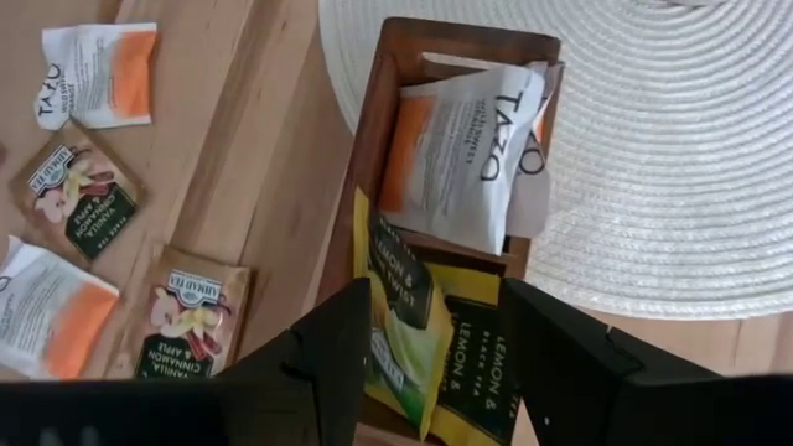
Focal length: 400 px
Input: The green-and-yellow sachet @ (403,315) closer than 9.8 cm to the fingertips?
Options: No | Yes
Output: Yes
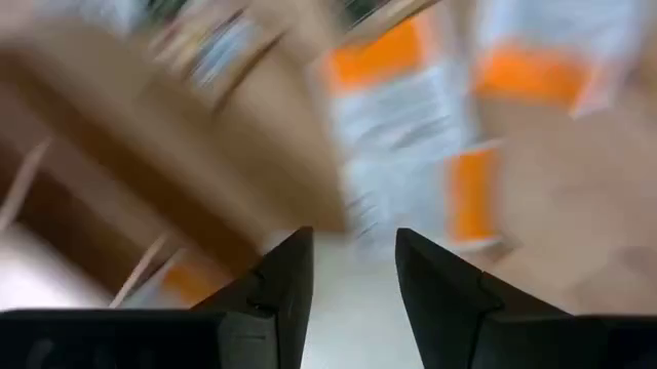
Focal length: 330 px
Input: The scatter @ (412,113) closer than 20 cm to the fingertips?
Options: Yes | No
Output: Yes
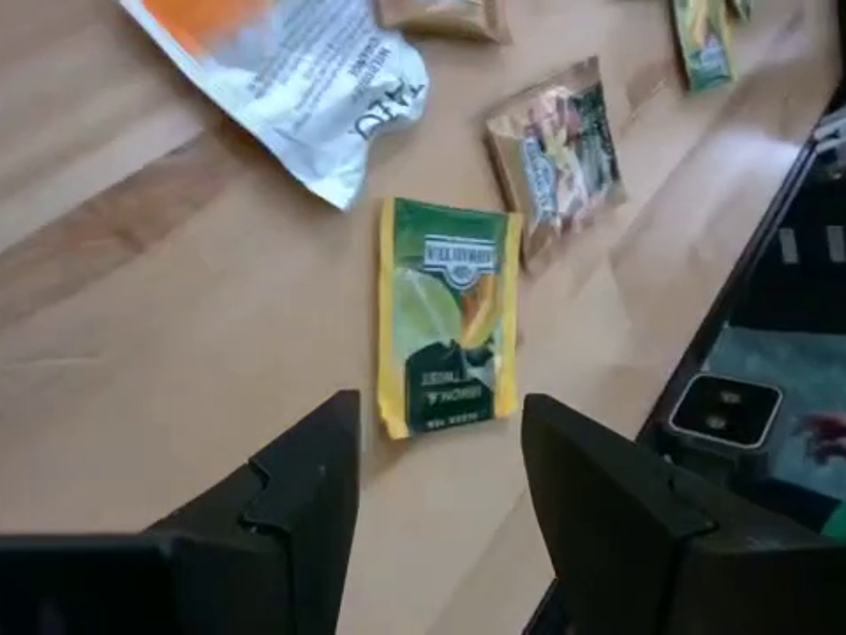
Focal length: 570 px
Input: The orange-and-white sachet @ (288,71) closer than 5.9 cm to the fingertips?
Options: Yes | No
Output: No
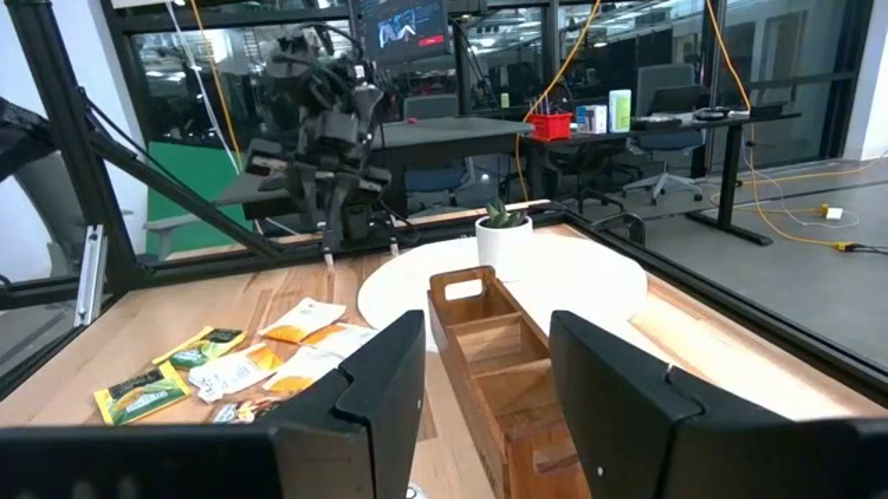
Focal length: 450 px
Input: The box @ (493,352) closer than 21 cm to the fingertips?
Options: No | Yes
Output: No
